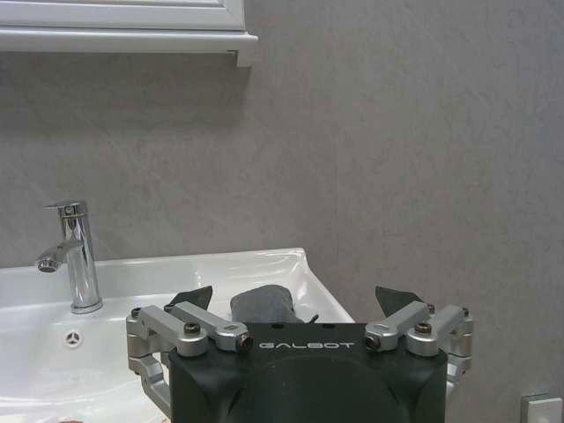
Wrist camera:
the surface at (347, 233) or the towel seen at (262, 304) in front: The towel seen at (262, 304)
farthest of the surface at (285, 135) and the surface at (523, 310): The surface at (523, 310)
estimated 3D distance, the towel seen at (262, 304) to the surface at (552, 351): 82 centimetres
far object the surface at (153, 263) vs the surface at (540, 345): The surface at (540, 345)
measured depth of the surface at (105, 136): 64 centimetres
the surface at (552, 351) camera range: 84 centimetres
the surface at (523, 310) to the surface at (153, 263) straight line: 86 centimetres
